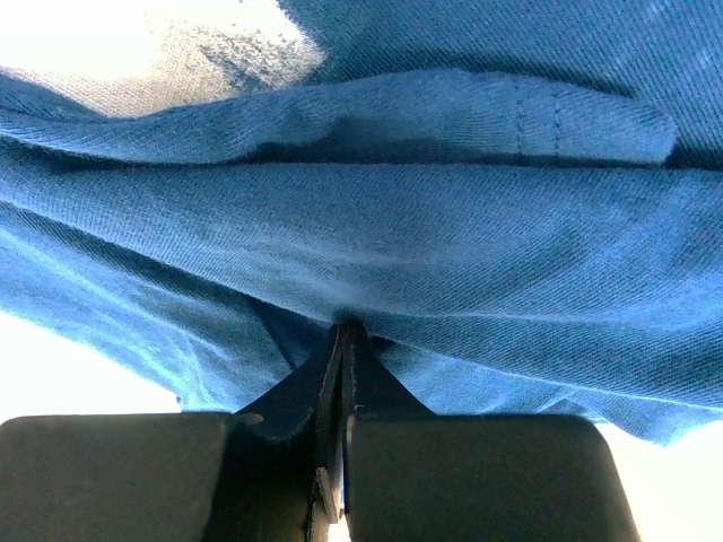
(1) Depth to the surface at x=236, y=37, please. Reply in plain English.
Solution: The camera is 82 millimetres from the surface at x=236, y=37.
(2) Depth to the surface at x=623, y=375, please. Reply in plain English.
Solution: The camera is 129 millimetres from the surface at x=623, y=375.
(3) Depth to the surface at x=525, y=227, please. Reply in plain English.
Solution: The camera is 96 millimetres from the surface at x=525, y=227.
(4) Depth to the surface at x=542, y=19, please. Reply in plain English.
Solution: The camera is 75 millimetres from the surface at x=542, y=19.
(5) Depth to the surface at x=193, y=59, please. Reply in plain English.
Solution: The camera is 86 millimetres from the surface at x=193, y=59.
(6) Depth to the surface at x=384, y=282, please. Reply in plain English.
Solution: The camera is 113 millimetres from the surface at x=384, y=282.
